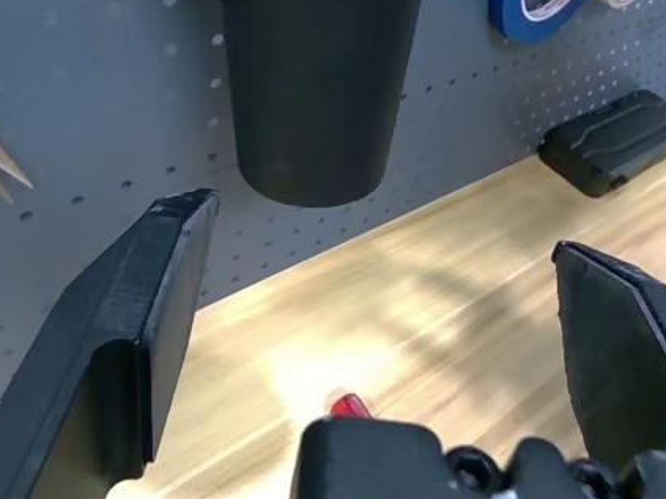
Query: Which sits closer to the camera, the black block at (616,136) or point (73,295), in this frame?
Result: point (73,295)
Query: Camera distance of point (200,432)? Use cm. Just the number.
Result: 39.5
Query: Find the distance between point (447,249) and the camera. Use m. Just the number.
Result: 0.519
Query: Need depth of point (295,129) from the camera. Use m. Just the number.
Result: 0.214
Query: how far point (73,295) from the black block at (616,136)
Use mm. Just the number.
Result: 631
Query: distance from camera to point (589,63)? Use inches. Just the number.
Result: 22.1
